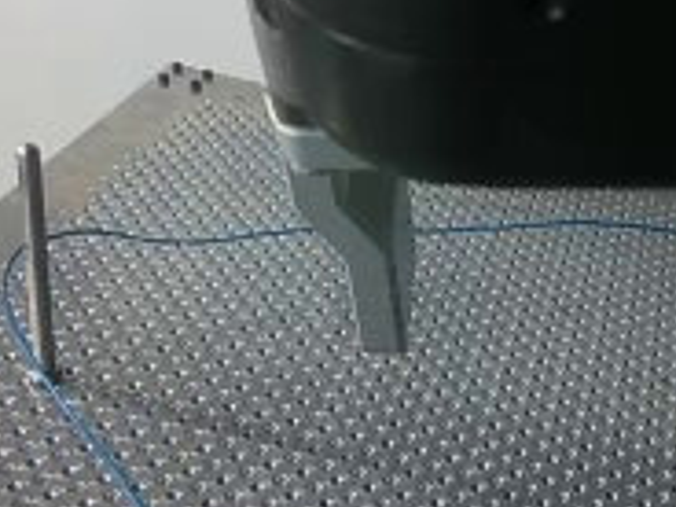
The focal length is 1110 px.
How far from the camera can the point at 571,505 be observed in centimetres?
64.6

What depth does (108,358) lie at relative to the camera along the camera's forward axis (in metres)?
0.736

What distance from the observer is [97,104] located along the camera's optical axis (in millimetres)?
1742

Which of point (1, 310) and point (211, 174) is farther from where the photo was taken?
point (211, 174)

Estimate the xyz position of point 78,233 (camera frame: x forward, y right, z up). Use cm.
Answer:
(86.1, -18.6, 1.4)

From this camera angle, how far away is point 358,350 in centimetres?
76.1

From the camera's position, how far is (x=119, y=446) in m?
0.669

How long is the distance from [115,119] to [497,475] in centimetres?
52.2

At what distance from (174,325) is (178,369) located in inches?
1.91

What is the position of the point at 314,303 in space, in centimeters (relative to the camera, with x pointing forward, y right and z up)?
(80.6, -1.7, -3.5)

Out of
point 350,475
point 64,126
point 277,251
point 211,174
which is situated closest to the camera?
point 350,475

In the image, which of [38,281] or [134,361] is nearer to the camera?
[38,281]

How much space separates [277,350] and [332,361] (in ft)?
0.122

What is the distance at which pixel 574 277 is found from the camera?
862mm

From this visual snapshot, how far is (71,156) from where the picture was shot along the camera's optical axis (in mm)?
959

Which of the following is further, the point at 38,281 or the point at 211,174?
the point at 211,174

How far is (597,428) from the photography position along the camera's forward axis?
70.7 centimetres

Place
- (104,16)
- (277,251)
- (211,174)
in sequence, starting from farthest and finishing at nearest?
(104,16) → (211,174) → (277,251)

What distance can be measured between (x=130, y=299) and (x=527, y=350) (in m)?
0.273

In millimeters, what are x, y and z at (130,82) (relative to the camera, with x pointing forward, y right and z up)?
(1704, -296, 248)

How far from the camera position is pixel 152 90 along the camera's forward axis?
107.9cm

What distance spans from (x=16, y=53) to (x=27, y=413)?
1.153m

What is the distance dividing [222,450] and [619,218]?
0.440 m
